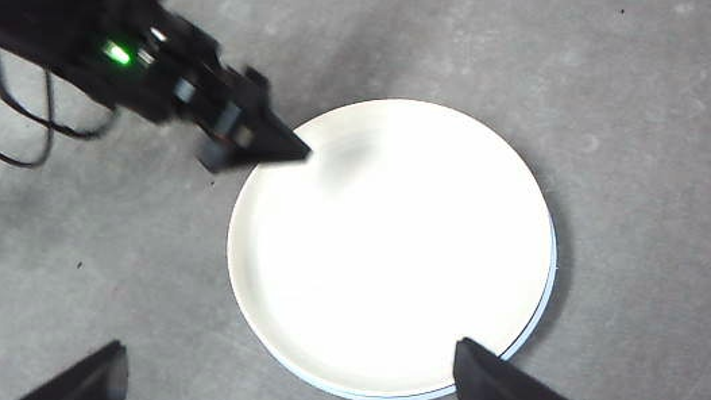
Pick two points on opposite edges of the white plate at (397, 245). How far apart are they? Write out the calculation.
Actual size: about 20.1 cm
Edge pixels: (256, 333), (525, 165)
Size in pixels = sqrt((525 - 256)^2 + (333 - 165)^2) = 317 px
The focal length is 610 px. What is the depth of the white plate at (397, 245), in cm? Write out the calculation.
Depth = focal length * actual size / size in pixels = 610 * 20.1 / 317 = 38.7 cm
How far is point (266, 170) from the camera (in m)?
0.447
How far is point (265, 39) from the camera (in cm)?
55.3
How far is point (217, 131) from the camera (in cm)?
35.6
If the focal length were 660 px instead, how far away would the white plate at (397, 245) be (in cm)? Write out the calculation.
Depth = focal length * actual size / size in pixels = 660 * 20.1 / 317 = 41.8 cm
